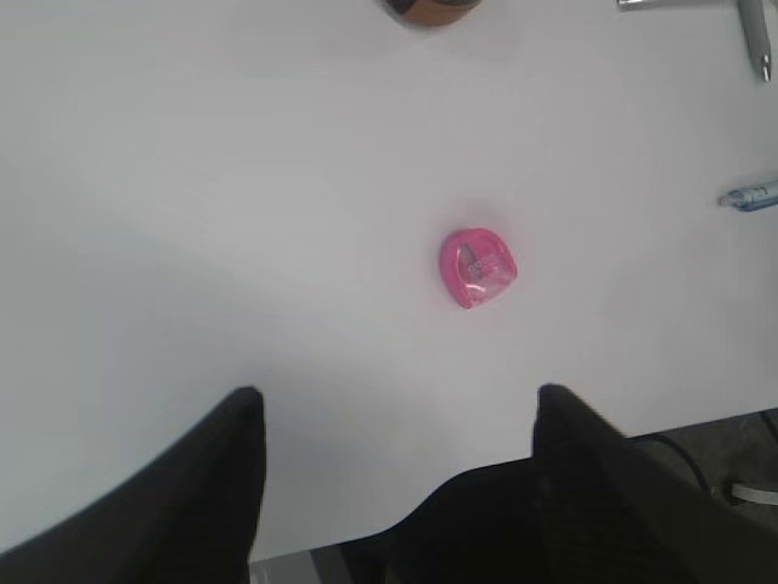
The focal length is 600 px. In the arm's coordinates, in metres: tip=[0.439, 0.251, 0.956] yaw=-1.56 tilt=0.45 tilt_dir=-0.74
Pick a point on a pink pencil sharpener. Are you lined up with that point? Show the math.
Pink pencil sharpener: at (478, 268)
Where the gripper would land: (278, 318)
Gap right in the image ≈ 0.103 m
Gap up in the image ≈ 0.026 m
Image right, in the arm's axes = (cos(yaw), sin(yaw)) = (cos(-1.56), sin(-1.56)) = (0.011, -1.000)
Image up, in the arm's axes = (-sin(yaw), cos(yaw)) = (1.000, 0.011)
Move = gap right × image right + gap up × image up = 0.103 × (0.011, -1.000) + 0.026 × (1.000, 0.011) = (0.027, -0.103) m
New position = tip + move = (0.439, 0.251) + (0.027, -0.103) = (0.466, 0.148) m
Distance to move = √(0.027² + (-0.103)²) = 0.106 m
Lined up (within 0.02 m)? 0.106 ≥ 0.02, so no
